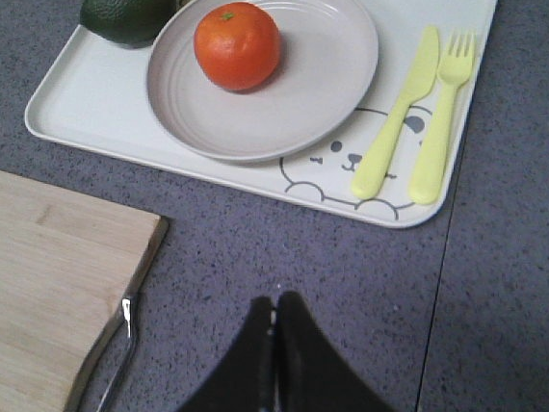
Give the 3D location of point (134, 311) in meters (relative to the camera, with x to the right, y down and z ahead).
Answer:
(-0.102, 0.077, 0.348)

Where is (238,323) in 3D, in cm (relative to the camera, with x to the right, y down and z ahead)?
(-2.5, 8.3, 33.4)

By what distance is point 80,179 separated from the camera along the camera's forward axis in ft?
1.35

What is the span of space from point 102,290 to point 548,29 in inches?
16.27

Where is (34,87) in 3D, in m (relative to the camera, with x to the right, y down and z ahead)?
(-0.238, -0.118, 0.471)

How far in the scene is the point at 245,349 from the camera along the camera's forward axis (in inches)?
3.42

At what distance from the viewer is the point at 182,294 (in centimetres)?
35.1

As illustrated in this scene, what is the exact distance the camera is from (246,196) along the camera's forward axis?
1.238ft

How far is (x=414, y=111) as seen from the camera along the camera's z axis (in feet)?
1.24

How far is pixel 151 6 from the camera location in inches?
16.81

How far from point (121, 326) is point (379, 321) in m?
0.18

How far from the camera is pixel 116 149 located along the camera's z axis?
416 mm

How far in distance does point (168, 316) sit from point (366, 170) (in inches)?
7.15

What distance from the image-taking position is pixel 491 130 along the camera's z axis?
366 millimetres

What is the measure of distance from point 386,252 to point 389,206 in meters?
0.03

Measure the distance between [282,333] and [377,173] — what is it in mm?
278

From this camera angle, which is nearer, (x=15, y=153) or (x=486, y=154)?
(x=486, y=154)

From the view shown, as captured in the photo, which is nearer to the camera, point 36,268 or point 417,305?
point 417,305

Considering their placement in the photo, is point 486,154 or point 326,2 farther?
point 326,2

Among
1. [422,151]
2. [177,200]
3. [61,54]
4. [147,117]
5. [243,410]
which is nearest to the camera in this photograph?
[243,410]

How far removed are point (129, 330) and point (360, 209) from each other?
188mm

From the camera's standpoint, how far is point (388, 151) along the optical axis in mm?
364

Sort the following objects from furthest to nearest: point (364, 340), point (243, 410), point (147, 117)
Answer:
point (147, 117) > point (364, 340) > point (243, 410)
